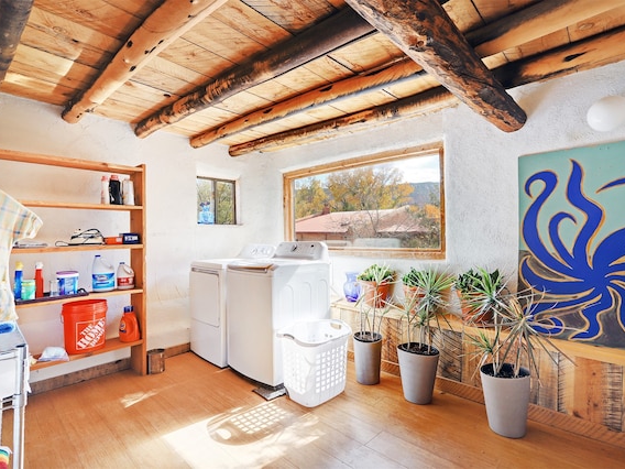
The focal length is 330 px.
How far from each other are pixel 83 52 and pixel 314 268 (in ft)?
6.52

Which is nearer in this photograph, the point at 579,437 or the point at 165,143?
the point at 579,437

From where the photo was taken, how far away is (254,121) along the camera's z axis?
2.66 metres

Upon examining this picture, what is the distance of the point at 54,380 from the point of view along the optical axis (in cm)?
248

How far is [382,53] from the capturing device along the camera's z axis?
1778 mm

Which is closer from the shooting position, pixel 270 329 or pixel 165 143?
pixel 270 329

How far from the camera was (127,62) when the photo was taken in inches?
65.7

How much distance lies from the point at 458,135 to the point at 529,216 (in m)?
0.78

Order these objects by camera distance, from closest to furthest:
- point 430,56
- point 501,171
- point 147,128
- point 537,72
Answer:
point 430,56 → point 537,72 → point 501,171 → point 147,128

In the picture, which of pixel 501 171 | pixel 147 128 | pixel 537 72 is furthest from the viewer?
pixel 147 128

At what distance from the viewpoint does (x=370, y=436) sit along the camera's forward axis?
185cm

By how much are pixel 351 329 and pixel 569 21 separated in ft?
7.37

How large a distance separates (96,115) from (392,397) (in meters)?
3.18

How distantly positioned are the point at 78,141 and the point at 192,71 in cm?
133

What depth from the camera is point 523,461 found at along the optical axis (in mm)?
1626

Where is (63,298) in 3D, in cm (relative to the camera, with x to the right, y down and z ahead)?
(-170, 44, 227)

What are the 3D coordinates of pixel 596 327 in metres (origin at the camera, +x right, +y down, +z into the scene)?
(1.67, 0.55, 1.88)

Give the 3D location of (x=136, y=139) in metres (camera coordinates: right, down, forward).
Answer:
(-1.55, -0.84, 2.93)

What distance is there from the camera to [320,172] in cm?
352

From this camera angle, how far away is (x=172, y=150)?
3.16 m

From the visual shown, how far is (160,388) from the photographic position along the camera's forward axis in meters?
2.48

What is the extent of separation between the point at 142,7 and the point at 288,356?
6.97 ft

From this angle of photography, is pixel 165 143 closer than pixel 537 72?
No
